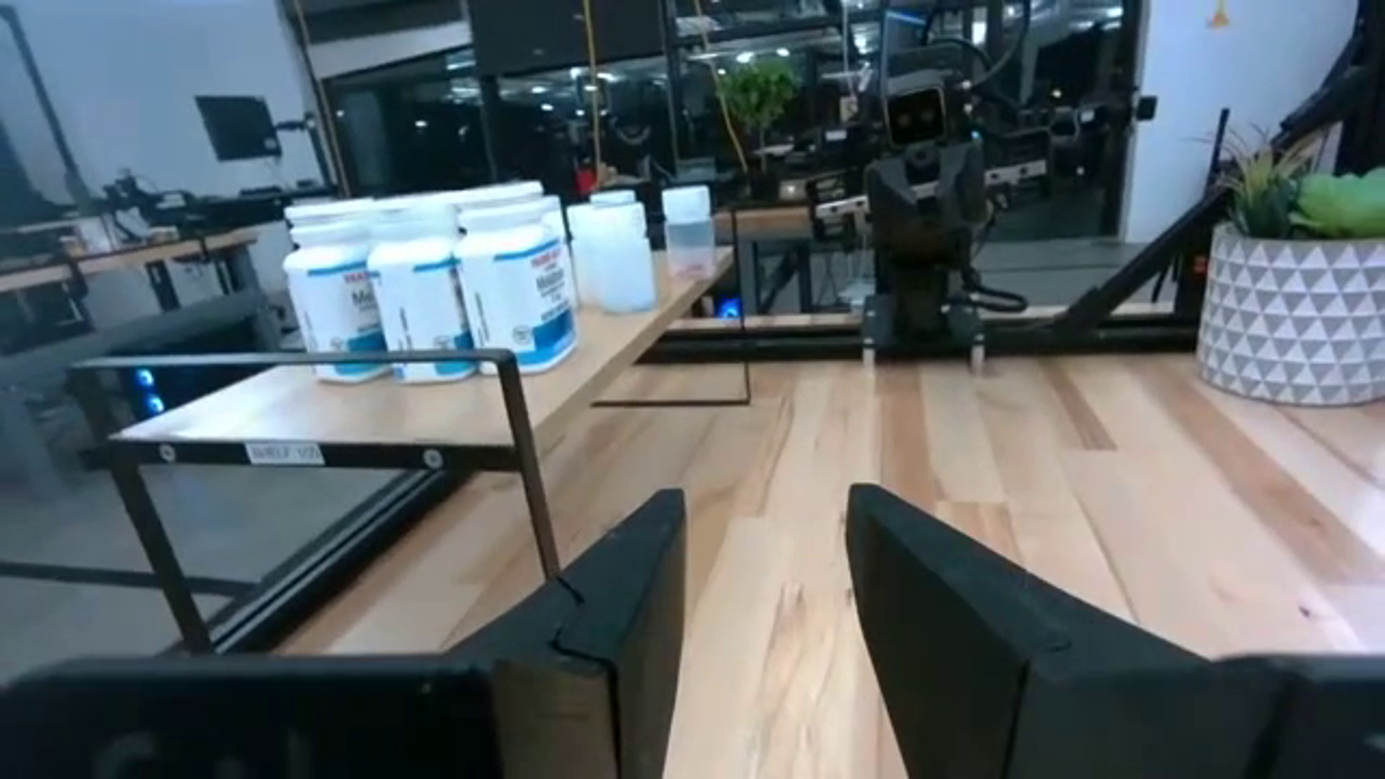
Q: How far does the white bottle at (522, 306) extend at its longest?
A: 7.3 centimeters.
